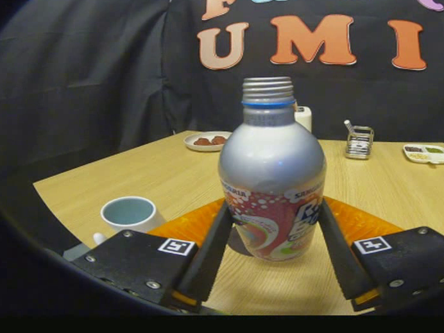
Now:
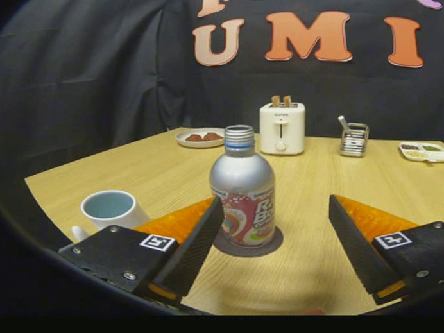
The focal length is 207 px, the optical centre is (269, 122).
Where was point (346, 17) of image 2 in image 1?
[349, 20]
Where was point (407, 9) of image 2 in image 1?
[409, 12]
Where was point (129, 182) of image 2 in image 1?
[141, 186]
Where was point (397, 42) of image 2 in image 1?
[400, 44]
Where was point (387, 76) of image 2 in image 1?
[390, 78]
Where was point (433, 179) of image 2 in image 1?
[436, 181]
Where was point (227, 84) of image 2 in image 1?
[233, 88]
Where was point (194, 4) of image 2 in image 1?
[198, 7]
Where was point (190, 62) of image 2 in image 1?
[196, 66]
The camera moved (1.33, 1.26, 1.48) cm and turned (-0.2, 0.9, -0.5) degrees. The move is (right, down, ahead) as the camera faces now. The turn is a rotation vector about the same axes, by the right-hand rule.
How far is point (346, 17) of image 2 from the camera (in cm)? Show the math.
In image 1: (349, 20)
Lens distortion: too large to triangulate
Depth ~ 75.6 cm
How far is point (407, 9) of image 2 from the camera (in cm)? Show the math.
In image 1: (409, 12)
Lens distortion: too large to triangulate
Depth ~ 63.6 cm
